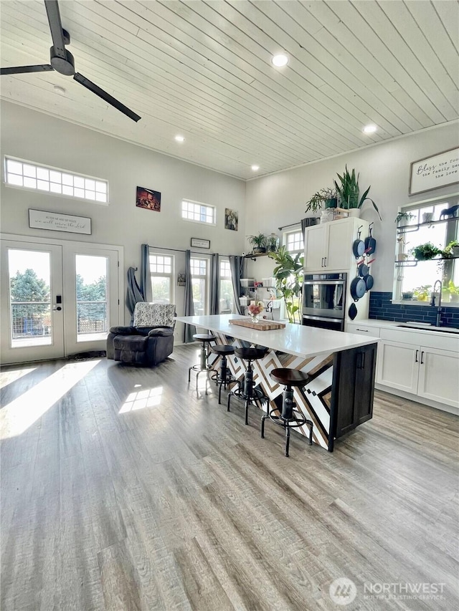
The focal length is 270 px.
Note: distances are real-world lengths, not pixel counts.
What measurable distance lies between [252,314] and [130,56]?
3.29 meters

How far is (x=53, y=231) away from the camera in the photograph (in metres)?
4.74

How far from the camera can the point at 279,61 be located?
9.63 feet

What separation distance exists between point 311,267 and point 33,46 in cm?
466

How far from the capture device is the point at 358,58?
2867 millimetres

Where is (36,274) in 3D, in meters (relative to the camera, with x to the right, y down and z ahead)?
(-3.38, -0.54, 4.68)

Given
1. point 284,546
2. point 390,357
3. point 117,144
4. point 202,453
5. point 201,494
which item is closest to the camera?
point 284,546

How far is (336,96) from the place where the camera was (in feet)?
11.5

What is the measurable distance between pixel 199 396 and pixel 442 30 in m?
4.55

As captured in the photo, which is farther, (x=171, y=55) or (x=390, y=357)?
(x=390, y=357)

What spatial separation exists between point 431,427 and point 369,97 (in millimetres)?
4035

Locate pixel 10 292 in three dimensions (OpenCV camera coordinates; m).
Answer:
(-3.66, -0.22, 4.46)

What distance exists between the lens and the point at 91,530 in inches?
60.7

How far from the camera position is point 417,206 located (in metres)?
4.07

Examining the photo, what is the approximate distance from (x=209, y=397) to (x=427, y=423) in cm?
245

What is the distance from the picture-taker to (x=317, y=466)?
7.00ft

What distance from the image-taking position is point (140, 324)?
5180 mm

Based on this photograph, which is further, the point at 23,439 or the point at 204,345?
the point at 204,345

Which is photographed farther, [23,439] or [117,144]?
[117,144]

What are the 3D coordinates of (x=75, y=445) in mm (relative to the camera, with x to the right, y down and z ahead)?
(-1356, 1233, 2354)

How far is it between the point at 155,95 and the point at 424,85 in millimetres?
3392

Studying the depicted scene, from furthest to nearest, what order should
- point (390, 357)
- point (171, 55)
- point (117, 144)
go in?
point (117, 144), point (390, 357), point (171, 55)

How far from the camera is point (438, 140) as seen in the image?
152 inches
